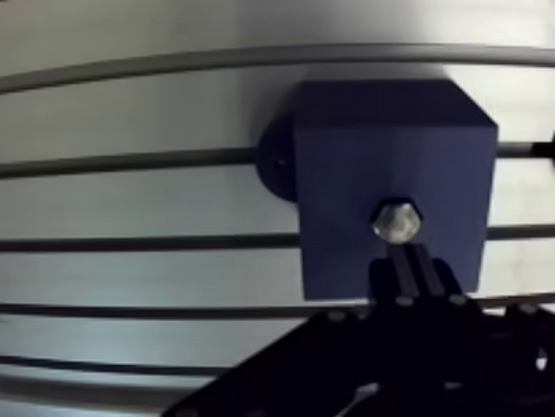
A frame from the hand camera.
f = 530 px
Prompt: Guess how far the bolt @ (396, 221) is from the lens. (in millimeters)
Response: 189 mm

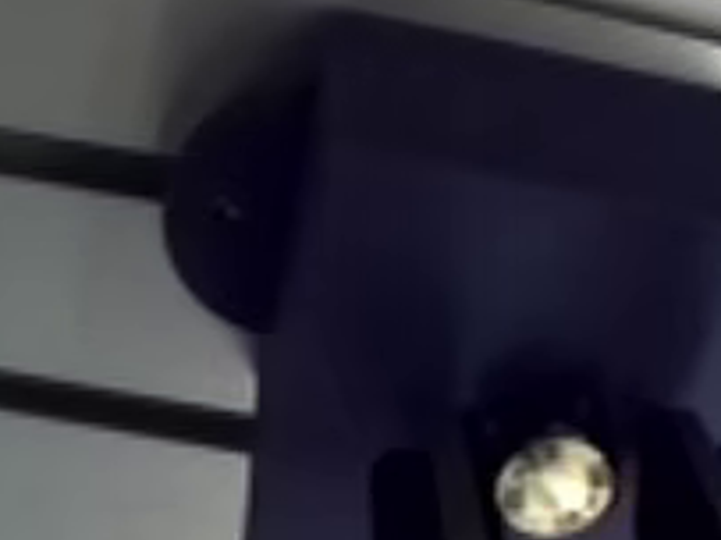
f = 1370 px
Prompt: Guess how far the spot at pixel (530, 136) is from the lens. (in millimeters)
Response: 189 mm

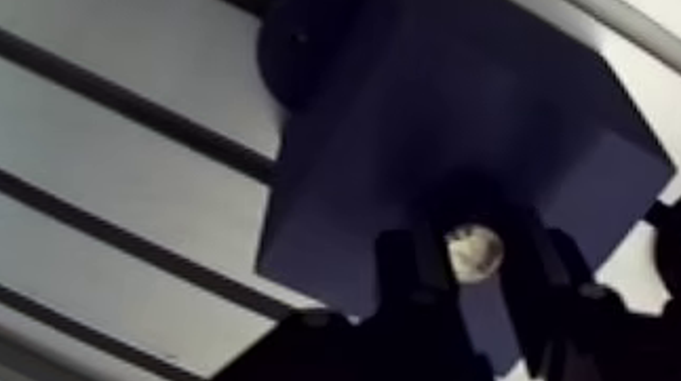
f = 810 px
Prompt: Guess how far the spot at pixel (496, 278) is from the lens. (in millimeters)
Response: 191 mm

